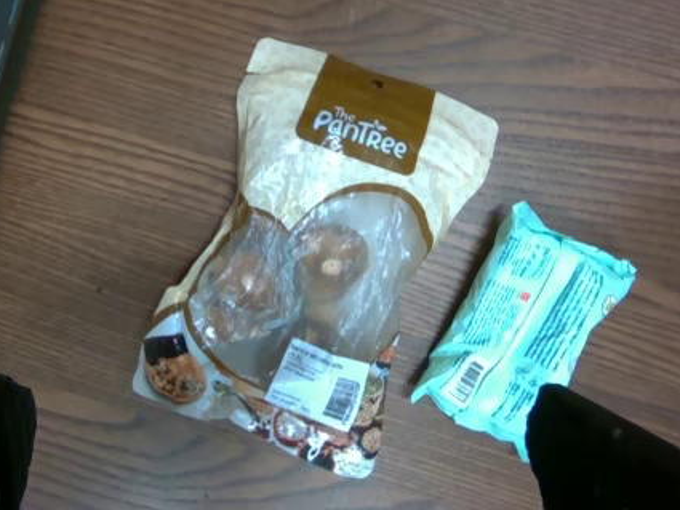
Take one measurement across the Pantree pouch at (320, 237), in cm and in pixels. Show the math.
Actual span: about 21.7 cm
Endpoints: (247, 429), (383, 76)
Apparent span = sqrt((383 - 247)^2 + (429 - 76)^2) = 378 px
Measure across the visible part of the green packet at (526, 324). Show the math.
Actual span: about 12.1 cm
Endpoints: (468, 427), (575, 240)
Apparent span = sqrt((575 - 468)^2 + (427 - 240)^2) = 215 px
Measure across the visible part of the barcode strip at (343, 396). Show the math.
Actual span: about 2.2 cm
Endpoints: (335, 418), (350, 381)
Apparent span = sqrt((350 - 335)^2 + (418 - 381)^2) = 40 px
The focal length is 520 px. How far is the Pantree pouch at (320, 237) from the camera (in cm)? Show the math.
Distance from the camera = focal length * actual span / apparent span = 520 * 21.7 / 378 = 29.9 cm
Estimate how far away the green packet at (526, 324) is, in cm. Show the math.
Distance from the camera = focal length * actual span / apparent span = 520 * 12.1 / 215 = 29.3 cm
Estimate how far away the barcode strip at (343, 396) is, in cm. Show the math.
Distance from the camera = focal length * actual span / apparent span = 520 * 2.2 / 40 = 28.6 cm
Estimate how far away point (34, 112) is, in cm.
32.2
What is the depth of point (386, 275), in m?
0.281
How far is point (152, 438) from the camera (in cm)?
31.1
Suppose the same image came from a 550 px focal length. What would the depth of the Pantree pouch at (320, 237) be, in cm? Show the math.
Distance from the camera = focal length * actual span / apparent span = 550 * 21.7 / 378 = 31.6 cm
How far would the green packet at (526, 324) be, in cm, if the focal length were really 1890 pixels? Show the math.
Distance from the camera = focal length * actual span / apparent span = 1890 * 12.1 / 215 = 106.4 cm
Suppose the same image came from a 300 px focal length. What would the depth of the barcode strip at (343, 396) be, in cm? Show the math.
Distance from the camera = focal length * actual span / apparent span = 300 * 2.2 / 40 = 16.5 cm
